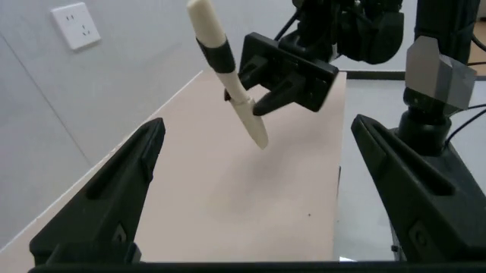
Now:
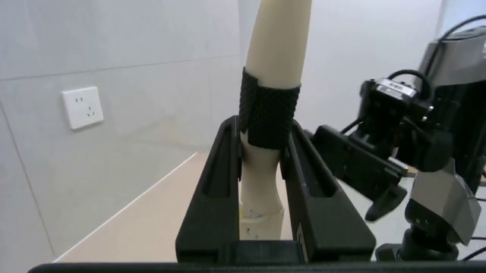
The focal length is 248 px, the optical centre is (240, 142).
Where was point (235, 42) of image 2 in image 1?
out of view
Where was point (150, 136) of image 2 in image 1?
[152, 56]
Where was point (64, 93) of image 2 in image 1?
[53, 11]
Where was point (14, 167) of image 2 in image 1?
[31, 88]
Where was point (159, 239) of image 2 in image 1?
[176, 148]
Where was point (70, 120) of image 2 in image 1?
[67, 40]
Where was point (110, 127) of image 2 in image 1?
[109, 46]
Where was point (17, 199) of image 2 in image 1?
[43, 117]
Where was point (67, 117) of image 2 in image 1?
[63, 37]
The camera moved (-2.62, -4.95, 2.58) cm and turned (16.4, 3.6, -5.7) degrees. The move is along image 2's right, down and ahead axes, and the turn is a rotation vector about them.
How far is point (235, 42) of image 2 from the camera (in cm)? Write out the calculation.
Same point in image 1: out of view, so can't triangulate
Estimated depth ≈ 115.7 cm
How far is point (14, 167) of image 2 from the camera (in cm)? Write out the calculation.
Same point in image 1: (31, 88)
Lens distortion: small
Without the rotation = (31, 88) rotated by (-16.4, -3.6, 5.7) degrees = (14, 137)
Disparity in y = 137 − 167 = -30 px
Pixels from centre = 137 − 142 = -5 px
Depth = (focal length × move down − pixels from centre × move ahead) ÷ disparity = (248 × (-4.95) − (-5) × 2.58) ÷ (-30) = (-1227.6 − (-12.9)) ÷ (-30) = -1214.7 ÷ (-30) = 40.5 cm
